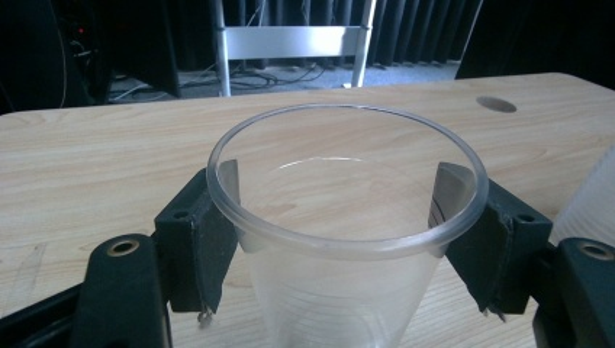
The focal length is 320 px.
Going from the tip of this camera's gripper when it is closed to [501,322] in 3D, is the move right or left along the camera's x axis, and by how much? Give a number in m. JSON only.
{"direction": "right", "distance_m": 0.093}

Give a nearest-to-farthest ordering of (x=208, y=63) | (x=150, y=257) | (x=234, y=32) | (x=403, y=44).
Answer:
(x=150, y=257)
(x=234, y=32)
(x=208, y=63)
(x=403, y=44)

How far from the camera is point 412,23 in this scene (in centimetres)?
216.3

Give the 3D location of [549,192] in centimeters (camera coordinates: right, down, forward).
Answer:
(20.4, 1.5, 26.3)

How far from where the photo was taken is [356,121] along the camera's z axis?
10.1cm

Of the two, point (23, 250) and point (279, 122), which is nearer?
point (279, 122)

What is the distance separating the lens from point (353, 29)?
164.6cm

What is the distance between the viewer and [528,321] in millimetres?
168

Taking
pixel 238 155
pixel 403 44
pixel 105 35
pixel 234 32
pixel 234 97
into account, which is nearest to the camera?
pixel 238 155

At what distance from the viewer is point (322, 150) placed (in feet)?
0.336

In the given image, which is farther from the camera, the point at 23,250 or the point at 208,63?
the point at 208,63

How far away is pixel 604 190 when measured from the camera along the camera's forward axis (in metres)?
0.184

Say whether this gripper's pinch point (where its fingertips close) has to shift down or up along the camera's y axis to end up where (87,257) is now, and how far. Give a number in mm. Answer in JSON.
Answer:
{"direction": "down", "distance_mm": 40}

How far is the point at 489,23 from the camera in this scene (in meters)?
1.268

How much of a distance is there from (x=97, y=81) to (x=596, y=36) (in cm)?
204.3

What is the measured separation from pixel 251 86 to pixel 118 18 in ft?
2.398

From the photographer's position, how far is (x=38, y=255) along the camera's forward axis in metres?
0.177

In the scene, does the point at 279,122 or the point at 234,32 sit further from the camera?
the point at 234,32

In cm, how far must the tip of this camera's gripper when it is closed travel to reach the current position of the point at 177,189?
15.8

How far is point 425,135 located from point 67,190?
243mm

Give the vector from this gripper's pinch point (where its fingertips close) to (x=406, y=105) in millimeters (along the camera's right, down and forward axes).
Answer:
(112, -92, 271)

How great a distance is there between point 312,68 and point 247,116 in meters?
1.999

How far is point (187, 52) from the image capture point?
6.341 ft

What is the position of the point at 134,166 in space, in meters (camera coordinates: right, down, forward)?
(-0.138, -0.007, 0.250)

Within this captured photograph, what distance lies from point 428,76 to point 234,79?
1.367 metres

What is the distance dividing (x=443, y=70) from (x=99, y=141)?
8.364ft

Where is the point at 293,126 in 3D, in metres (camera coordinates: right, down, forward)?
(-0.004, -0.015, 0.100)
